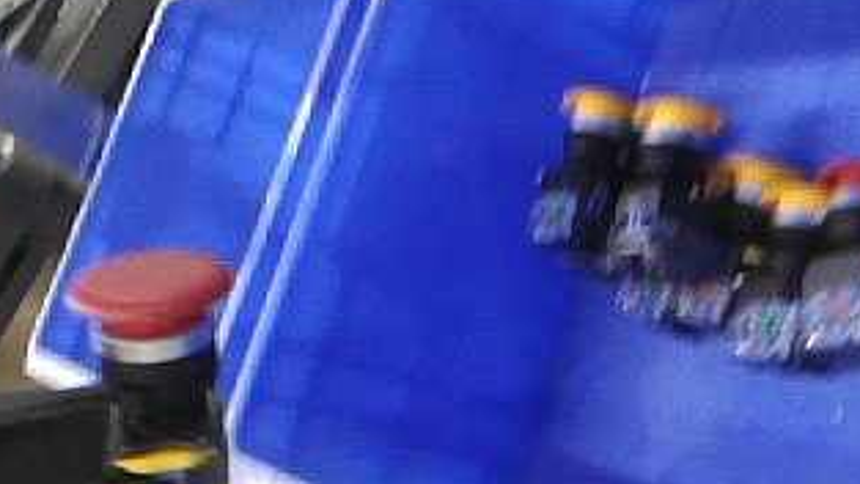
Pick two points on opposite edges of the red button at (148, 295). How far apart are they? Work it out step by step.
Real span ≈ 3.7 cm
Edge pixels: (67, 295), (226, 295)
Span in pixels = 226 - 67 = 159 px
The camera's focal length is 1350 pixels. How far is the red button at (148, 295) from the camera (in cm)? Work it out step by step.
Depth = focal length · real span / span in pixels = 1350 · 3.7 / 159 = 31.4 cm
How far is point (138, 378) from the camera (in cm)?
32.0
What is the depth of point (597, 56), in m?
0.711
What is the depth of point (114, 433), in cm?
33.0
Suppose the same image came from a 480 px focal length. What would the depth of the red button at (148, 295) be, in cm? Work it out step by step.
Depth = focal length · real span / span in pixels = 480 · 3.7 / 159 = 11.2 cm
